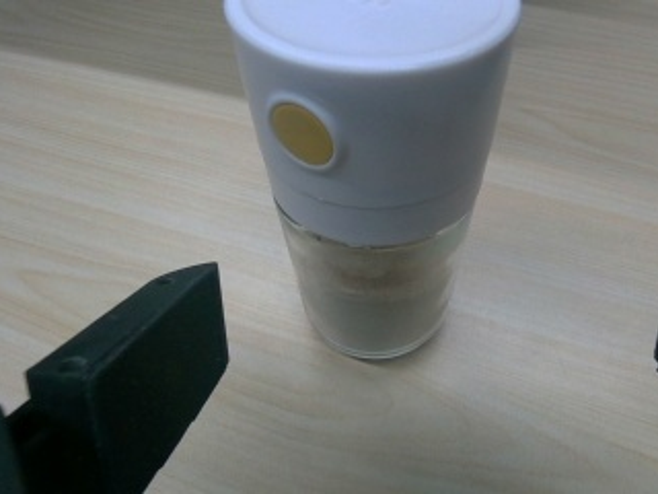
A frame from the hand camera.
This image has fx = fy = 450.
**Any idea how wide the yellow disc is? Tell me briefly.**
The real width of the yellow disc is roughly 17 mm.

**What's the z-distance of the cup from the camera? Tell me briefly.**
The estimated depth of the cup from the camera is 91 mm.

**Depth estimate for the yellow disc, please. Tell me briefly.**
In camera coordinates, the yellow disc has a depth of 103 mm.

